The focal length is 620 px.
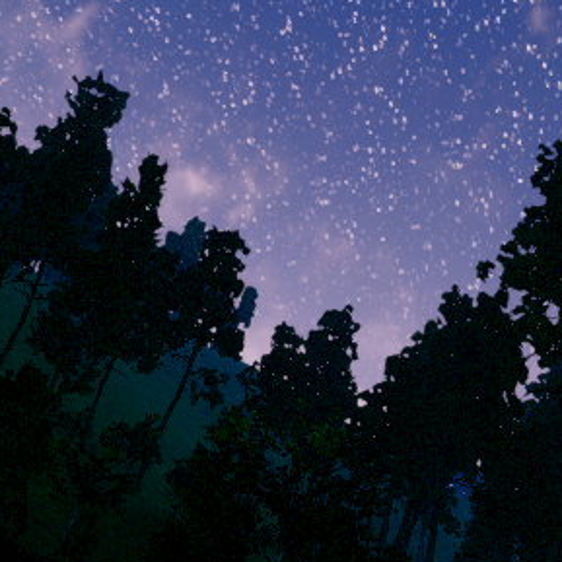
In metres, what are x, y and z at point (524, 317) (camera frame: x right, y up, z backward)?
(23.31, -3.07, -67.87)

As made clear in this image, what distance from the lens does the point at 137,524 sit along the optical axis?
53922mm

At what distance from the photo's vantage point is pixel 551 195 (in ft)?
228

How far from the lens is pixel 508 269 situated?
68.7m

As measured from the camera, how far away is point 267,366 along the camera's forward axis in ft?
249

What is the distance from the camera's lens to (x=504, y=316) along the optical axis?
259 feet

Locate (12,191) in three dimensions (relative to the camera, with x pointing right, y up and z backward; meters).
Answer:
(-31.84, 10.38, -69.27)

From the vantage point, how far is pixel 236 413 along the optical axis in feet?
170

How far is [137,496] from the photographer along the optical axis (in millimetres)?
65676

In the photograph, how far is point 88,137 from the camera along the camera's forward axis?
70.3 metres

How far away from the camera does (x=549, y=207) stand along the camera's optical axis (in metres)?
73.7

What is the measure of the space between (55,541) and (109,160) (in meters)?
43.6

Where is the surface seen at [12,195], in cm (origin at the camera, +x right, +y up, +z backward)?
(-3198, 997, -6964)
